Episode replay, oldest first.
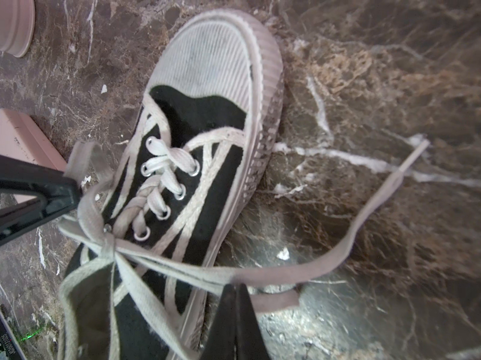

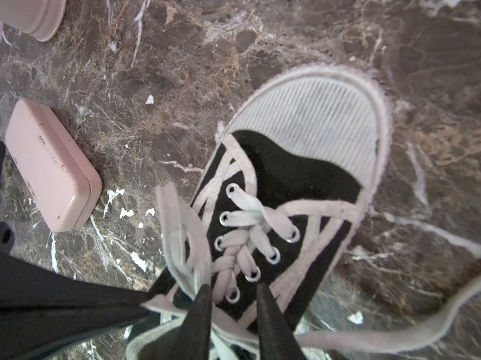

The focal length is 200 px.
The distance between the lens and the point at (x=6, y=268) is 0.067 metres.
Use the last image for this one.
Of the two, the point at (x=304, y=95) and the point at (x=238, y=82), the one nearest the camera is the point at (x=304, y=95).
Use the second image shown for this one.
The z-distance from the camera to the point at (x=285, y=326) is 0.069 metres.
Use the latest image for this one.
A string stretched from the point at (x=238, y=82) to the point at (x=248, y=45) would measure 0.027 metres.
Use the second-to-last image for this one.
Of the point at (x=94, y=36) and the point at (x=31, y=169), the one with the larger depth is the point at (x=94, y=36).
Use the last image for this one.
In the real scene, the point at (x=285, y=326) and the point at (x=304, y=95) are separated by 0.093 metres, point to point.
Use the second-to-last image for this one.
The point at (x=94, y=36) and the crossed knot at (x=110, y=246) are 0.231 metres apart.
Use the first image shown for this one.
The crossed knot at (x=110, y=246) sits 0.099 metres from the camera.
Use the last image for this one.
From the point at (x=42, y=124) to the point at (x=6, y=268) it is 0.235 metres.
